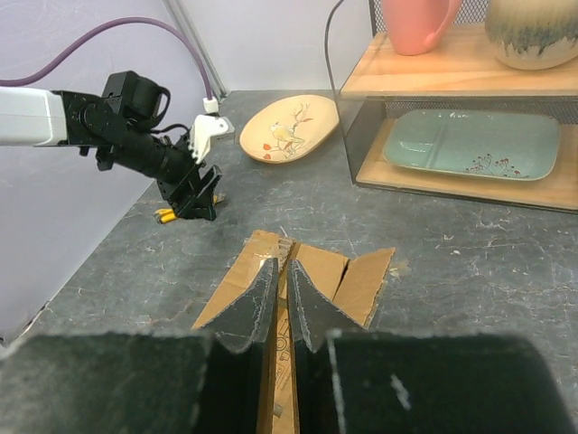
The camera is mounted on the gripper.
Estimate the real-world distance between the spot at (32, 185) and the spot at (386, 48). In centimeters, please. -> 63.0 centimeters or so.
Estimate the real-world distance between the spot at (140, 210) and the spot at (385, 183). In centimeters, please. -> 47.4 centimeters or so.
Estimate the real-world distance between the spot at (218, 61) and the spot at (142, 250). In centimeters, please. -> 52.8 centimeters or so.
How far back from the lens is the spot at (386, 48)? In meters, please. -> 0.479 meters, roughly.
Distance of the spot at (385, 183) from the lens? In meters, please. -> Somewhere near 0.534 meters.
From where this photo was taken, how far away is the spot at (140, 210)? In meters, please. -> Estimated at 0.703 meters.
